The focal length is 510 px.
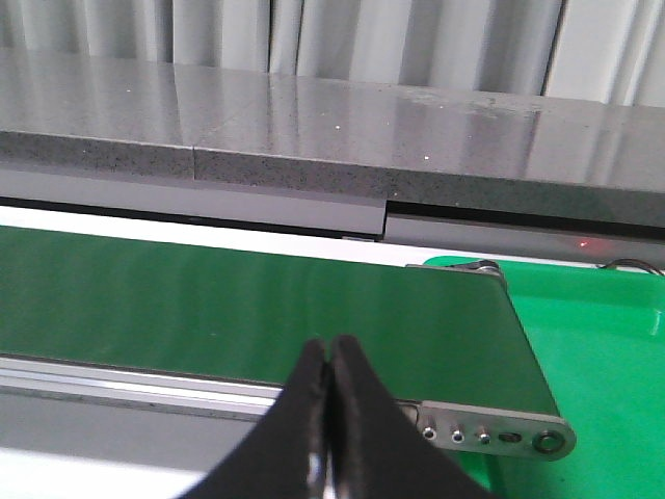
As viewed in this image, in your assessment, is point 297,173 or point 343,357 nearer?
point 343,357

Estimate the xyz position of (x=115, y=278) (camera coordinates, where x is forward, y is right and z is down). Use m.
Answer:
(0.365, -0.151, 0.029)

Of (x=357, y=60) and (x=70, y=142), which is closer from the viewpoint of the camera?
(x=70, y=142)

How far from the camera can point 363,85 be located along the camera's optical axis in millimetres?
1054

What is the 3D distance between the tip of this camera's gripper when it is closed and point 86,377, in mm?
218

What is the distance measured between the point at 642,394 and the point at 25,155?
0.650m

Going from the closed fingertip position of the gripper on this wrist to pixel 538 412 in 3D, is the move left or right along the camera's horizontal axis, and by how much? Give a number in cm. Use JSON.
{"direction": "right", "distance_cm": 10.7}

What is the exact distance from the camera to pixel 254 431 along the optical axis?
0.256ft

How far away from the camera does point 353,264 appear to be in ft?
1.330

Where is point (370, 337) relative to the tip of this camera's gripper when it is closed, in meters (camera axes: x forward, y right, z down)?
(0.204, 0.023, 0.031)

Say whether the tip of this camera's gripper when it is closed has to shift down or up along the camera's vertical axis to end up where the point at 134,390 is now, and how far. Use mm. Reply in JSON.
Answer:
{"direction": "down", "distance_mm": 52}

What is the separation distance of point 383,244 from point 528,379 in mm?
317

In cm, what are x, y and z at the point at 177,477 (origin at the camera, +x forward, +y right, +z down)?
(30.1, -8.8, 14.0)

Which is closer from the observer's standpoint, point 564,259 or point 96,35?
point 564,259

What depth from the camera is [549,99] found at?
1069mm

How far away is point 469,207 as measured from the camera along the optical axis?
22.42 inches

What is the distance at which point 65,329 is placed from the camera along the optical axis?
307mm

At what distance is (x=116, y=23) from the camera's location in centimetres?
112.8

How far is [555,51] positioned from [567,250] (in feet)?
2.114

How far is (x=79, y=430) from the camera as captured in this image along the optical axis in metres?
0.322

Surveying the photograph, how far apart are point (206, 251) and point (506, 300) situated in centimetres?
23.2

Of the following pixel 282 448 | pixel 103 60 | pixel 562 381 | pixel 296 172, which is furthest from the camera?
pixel 103 60

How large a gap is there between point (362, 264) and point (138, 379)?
7.46 inches

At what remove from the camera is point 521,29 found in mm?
1070

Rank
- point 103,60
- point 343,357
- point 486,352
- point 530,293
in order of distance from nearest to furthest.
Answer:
point 343,357 → point 486,352 → point 530,293 → point 103,60

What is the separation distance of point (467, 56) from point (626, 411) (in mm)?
870

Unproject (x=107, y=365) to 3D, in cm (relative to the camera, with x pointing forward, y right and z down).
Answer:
(28.3, -12.1, 7.0)
